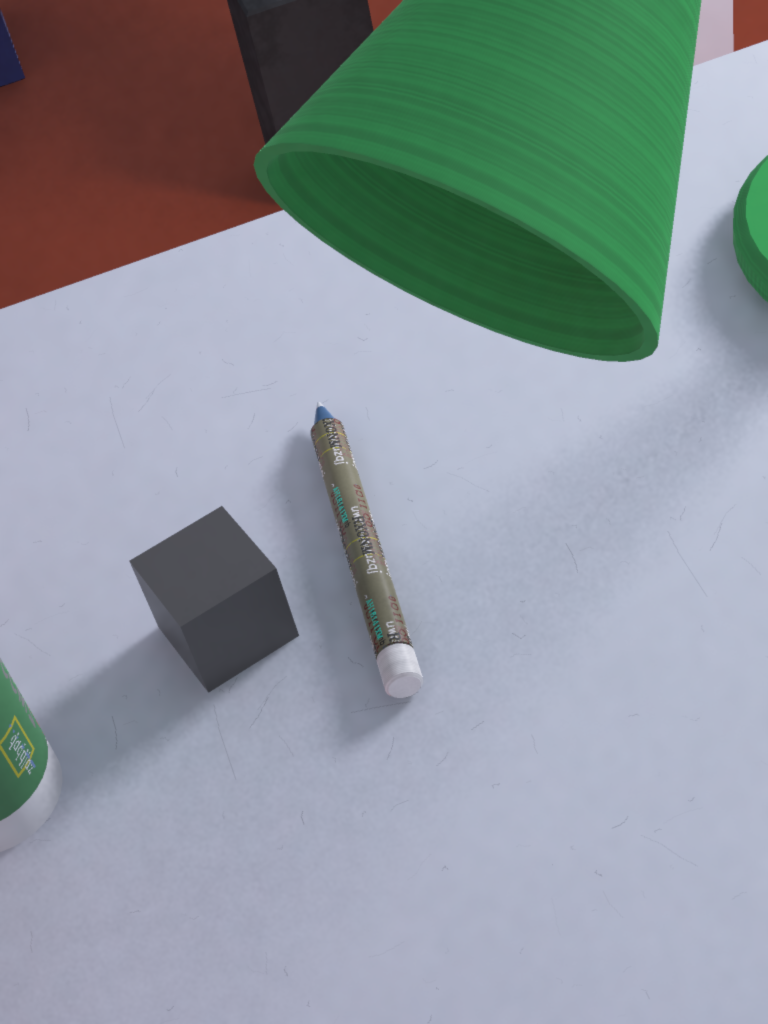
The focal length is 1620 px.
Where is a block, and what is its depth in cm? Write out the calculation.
Location: (215, 598)
Endpoints: (177, 533), (257, 661)
Apparent size = √((257 − 177)² + (661 − 533)²) = 151 px
Real size ≈ 5.1 cm
Depth = focal length × real size ÷ apparent size = 1620 × 5.1 ÷ 151 = 54.7 cm
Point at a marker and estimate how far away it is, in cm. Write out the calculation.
Location: (365, 558)
Endpoints: (345, 554), (380, 544)
Apparent size = √((380 − 345)² + (554 − 544)²) = 36 px
Real size ≈ 1.2 cm
Depth = focal length × real size ÷ apparent size = 1620 × 1.2 ÷ 36 = 54.0 cm
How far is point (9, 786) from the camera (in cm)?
50.0
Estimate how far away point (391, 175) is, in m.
0.378
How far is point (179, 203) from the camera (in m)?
2.319
